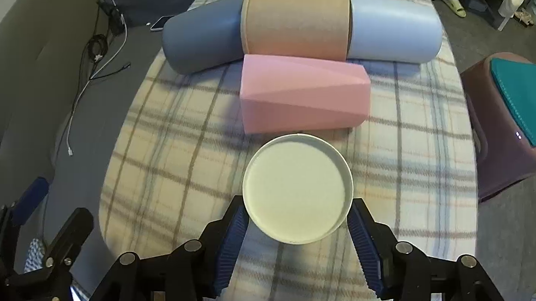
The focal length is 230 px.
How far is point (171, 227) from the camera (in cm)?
17.5
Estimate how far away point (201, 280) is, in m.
0.060
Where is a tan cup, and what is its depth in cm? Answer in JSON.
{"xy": [297, 21], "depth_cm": 16.8}
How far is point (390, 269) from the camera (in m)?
0.066
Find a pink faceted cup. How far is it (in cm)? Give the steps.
Pixel: (304, 94)
Opposite edges: (239, 94), (370, 94)
Apparent span = 370 - 239 = 131 px
Actual span ≈ 9.6 cm
Distance from the camera = focal length * actual span / apparent span = 230 * 9.6 / 131 = 16.9 cm
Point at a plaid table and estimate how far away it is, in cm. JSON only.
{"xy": [178, 130], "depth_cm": 21.2}
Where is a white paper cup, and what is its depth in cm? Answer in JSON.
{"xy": [298, 188], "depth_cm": 10.7}
